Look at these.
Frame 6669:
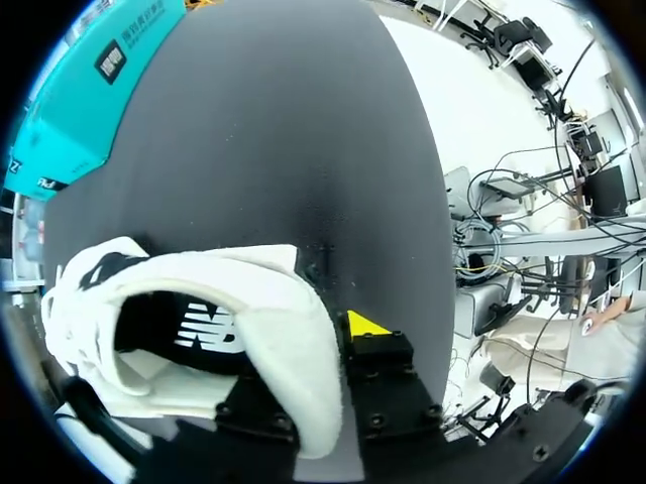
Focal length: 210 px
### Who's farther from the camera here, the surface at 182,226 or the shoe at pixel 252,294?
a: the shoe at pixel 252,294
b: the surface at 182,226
b

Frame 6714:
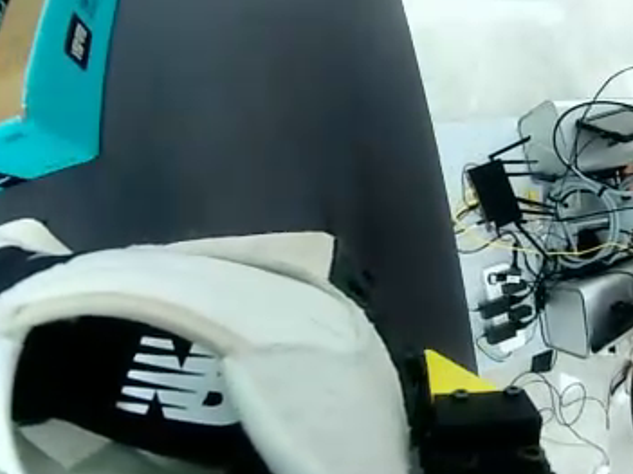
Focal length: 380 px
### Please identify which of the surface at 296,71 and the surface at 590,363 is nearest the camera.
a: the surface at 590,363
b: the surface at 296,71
b

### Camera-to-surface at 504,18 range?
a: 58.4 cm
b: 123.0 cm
b

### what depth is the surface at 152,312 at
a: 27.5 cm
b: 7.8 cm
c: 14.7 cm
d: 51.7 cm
b

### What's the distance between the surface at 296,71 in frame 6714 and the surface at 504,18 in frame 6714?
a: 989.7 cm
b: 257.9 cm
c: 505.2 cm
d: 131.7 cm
d

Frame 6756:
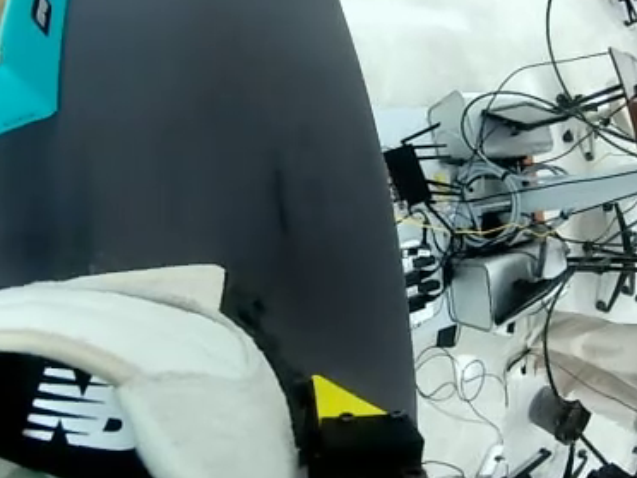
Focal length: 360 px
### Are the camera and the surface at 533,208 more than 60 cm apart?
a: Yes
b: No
a

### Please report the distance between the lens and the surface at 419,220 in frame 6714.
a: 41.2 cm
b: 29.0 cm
a

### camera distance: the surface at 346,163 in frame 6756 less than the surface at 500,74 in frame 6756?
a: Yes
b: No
a

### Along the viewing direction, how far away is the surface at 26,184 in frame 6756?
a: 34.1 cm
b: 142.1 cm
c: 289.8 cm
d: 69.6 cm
a

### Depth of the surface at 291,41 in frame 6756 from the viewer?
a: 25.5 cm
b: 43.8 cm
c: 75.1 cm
b

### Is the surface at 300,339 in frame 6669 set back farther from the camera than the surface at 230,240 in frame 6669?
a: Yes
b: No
b

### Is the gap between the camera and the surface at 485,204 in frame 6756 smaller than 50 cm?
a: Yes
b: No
b

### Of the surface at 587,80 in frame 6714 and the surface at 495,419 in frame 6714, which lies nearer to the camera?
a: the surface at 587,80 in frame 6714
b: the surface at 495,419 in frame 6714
b

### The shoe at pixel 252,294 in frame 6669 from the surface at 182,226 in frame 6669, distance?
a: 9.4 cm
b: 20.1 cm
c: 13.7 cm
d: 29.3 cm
c

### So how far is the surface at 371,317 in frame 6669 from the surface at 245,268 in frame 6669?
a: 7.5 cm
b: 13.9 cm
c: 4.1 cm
b

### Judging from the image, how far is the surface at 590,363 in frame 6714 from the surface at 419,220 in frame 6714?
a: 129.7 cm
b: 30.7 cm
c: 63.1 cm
a

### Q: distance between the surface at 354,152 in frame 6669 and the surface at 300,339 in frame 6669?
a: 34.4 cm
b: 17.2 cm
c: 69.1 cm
b

